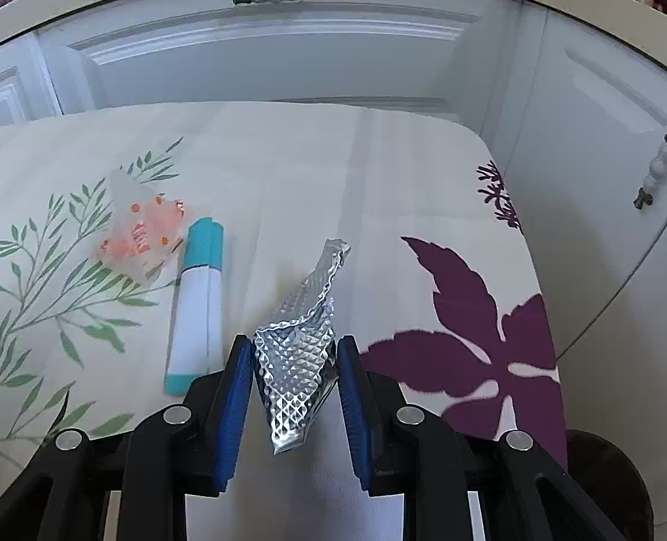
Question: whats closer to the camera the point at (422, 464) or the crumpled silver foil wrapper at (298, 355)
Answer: the point at (422, 464)

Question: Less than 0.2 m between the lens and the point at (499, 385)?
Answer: yep

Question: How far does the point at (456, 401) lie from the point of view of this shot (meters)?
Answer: approx. 0.129 m

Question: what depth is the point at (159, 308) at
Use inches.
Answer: approx. 6.0 in

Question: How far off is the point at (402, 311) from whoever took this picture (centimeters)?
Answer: approx. 15.7 cm

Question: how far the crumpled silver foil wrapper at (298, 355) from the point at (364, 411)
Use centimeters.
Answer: approx. 3.9 cm

